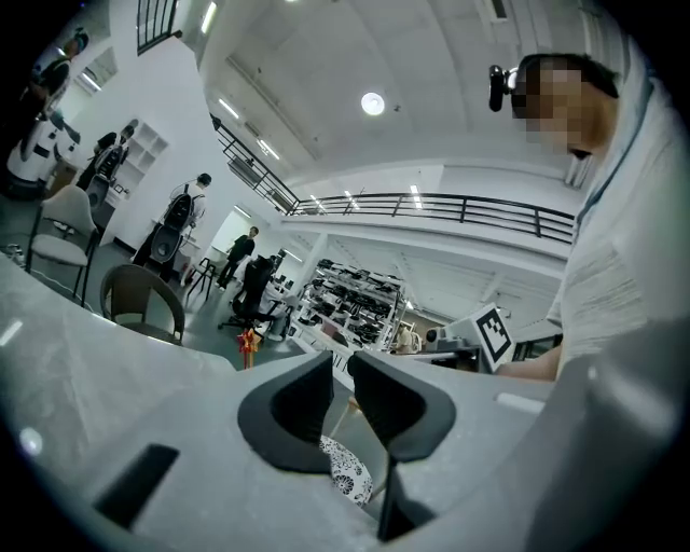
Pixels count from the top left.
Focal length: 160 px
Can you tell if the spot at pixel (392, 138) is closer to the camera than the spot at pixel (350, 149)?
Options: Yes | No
Yes
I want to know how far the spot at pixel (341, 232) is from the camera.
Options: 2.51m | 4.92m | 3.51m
3.51m
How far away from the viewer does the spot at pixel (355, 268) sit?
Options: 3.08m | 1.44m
3.08m
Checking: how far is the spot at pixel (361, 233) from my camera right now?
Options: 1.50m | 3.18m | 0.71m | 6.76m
3.18m
